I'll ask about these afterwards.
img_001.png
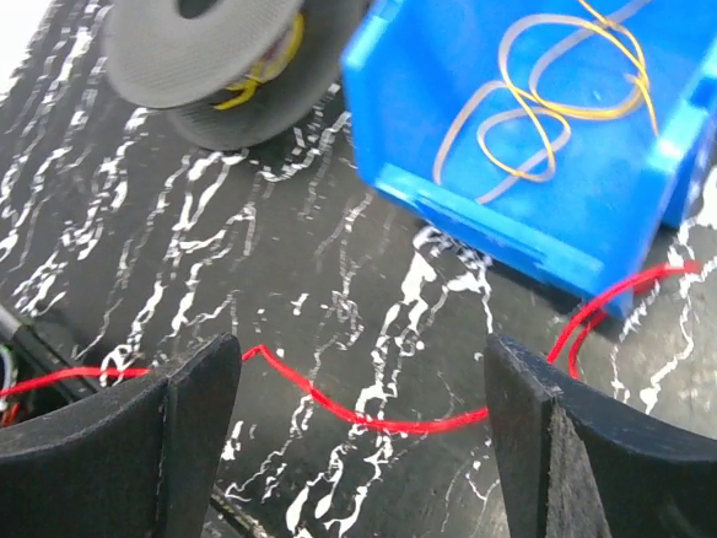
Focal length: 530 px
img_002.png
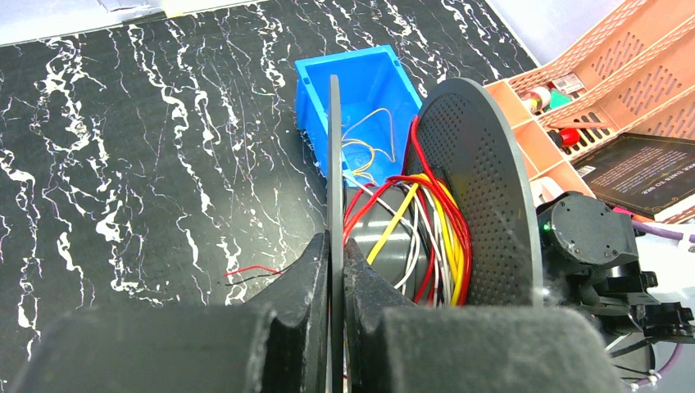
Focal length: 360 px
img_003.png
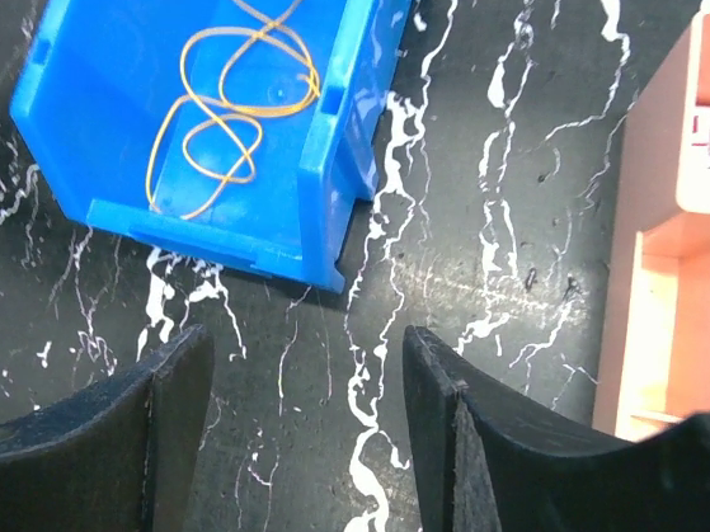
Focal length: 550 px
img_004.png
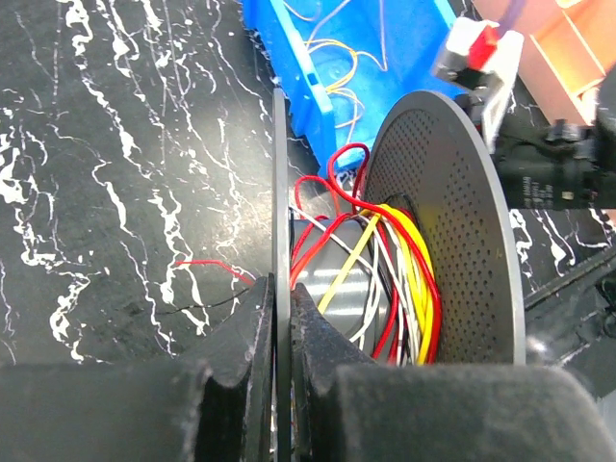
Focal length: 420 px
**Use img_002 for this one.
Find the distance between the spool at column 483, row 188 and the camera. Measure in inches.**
5.7

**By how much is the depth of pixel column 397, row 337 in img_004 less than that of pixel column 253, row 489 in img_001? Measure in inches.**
6.7

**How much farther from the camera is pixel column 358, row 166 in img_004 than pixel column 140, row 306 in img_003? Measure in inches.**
3.3

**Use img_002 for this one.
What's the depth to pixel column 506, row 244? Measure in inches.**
5.0

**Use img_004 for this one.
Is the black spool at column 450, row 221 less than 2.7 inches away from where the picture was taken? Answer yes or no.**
No.

